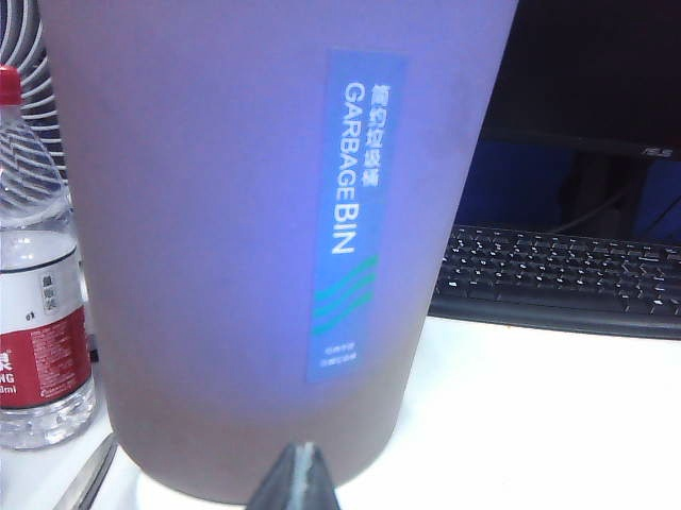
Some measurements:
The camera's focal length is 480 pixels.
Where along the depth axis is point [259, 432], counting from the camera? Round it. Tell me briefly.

Along the camera's viewing axis, point [259, 432] is 8 inches out.

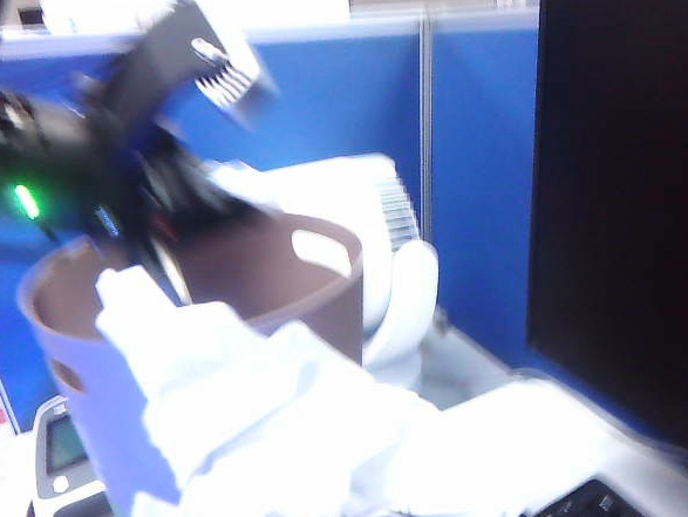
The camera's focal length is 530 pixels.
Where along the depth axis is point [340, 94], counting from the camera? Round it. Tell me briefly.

Along the camera's viewing axis, point [340, 94] is 28 inches out.

